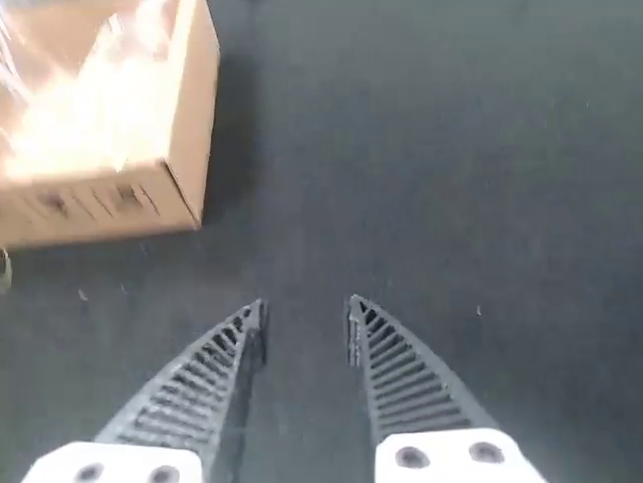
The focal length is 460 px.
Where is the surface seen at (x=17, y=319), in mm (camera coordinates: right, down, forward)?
(-140, 39, 215)

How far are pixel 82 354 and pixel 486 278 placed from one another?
0.584ft

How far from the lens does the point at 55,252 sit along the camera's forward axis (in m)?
0.233

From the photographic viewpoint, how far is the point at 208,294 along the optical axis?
207 mm

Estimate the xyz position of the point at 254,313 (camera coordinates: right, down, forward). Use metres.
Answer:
(-0.016, 0.020, 0.119)

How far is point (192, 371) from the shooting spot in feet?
0.326

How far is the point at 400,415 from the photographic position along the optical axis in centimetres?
8.8

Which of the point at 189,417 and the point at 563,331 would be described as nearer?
the point at 189,417

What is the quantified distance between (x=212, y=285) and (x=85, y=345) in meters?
0.060

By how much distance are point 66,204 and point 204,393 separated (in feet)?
0.549

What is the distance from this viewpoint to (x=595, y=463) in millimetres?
156

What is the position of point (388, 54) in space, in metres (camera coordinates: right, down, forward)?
(0.043, -0.109, 0.275)

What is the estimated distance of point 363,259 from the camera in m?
0.206

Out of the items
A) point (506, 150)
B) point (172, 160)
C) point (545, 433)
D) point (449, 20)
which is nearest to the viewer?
point (545, 433)

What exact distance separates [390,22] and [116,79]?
6.98 inches

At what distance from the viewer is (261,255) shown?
213mm

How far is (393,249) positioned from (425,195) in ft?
0.111

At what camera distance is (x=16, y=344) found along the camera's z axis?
208 mm

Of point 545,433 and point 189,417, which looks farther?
point 545,433

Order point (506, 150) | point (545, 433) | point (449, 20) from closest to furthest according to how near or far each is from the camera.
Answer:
point (545, 433) → point (506, 150) → point (449, 20)

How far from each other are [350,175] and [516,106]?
0.316ft

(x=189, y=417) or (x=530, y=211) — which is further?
(x=530, y=211)

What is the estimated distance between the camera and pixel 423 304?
0.630ft
